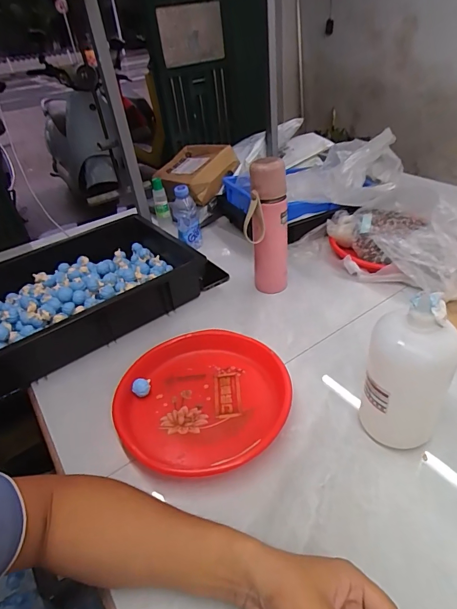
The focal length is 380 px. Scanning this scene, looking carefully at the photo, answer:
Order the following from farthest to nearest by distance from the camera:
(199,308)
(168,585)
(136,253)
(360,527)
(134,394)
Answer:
(136,253), (199,308), (134,394), (360,527), (168,585)

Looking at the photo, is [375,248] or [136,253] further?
[136,253]

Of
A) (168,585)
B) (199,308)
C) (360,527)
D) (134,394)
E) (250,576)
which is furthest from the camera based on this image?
(199,308)

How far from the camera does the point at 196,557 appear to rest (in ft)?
1.189

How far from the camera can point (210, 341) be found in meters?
0.651

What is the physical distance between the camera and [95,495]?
410 millimetres

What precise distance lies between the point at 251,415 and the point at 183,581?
22.0 cm

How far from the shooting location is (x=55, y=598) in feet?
2.716

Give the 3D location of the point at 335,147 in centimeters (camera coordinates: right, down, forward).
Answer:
(25.3, -37.3, 90.4)

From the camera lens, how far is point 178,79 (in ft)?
6.318

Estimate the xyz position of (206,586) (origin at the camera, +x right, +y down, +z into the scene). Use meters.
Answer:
(-0.020, 0.266, 0.360)

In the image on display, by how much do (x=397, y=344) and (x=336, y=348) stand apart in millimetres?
235

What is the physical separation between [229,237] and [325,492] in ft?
2.320

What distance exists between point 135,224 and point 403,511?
0.752m

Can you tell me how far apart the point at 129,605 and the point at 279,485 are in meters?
0.198

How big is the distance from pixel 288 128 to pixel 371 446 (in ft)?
2.966

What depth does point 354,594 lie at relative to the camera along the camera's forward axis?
32.8 cm

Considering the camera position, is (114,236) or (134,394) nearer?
(134,394)

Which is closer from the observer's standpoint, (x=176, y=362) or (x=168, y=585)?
(x=168, y=585)

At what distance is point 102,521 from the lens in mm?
389

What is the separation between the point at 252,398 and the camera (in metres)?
0.568

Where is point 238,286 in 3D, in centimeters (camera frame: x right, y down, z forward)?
(2.0, -3.7, 80.2)

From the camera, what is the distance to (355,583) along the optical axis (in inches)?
13.12
